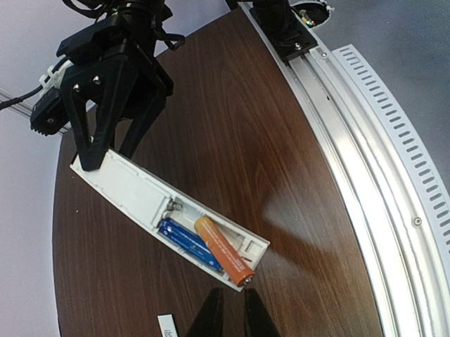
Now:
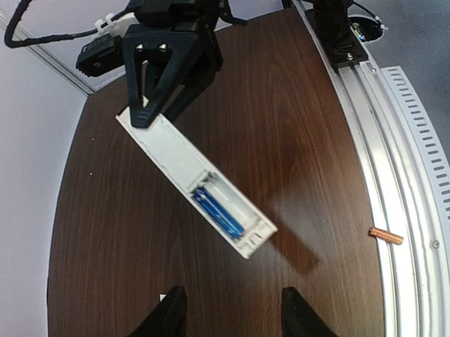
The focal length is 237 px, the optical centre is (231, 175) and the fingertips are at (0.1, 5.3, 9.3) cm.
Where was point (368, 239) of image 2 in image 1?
[344, 228]
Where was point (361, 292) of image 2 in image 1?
[347, 283]
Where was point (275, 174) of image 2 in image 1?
[241, 182]
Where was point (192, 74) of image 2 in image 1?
[138, 101]
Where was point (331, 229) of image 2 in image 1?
[305, 226]
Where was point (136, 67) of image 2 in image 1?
[77, 108]
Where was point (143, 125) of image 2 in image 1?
[94, 167]
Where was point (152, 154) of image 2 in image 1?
[108, 195]
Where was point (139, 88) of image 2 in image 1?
[84, 129]
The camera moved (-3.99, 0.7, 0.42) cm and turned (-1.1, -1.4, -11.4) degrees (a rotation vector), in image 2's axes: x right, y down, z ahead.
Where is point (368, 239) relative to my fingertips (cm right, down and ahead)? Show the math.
In image 1: (344, 228)
Lens distortion: too large to triangulate
Depth by eye ≈ 24.2 cm
Right of the camera ≈ 16.3 cm
Down from the camera ≈ 7.5 cm
From the fingertips = (right, down, depth) − fingertips = (16.3, 7.5, 24.2) − (0.1, 5.3, 9.3) = (16.2, 2.2, 14.9) cm
Would closing now pinch that exact spot? no
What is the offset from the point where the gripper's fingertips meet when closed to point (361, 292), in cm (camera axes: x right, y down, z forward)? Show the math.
In image 1: (347, 283)
Lens distortion: too large to triangulate
Depth by eye ≈ 22.2 cm
Right of the camera ≈ 14.9 cm
Down from the camera ≈ 13.5 cm
From the fingertips = (right, down, depth) − fingertips = (14.9, 13.5, 22.2) − (0.1, 5.3, 9.3) = (14.8, 8.2, 12.9) cm
Would closing now pinch that exact spot? no
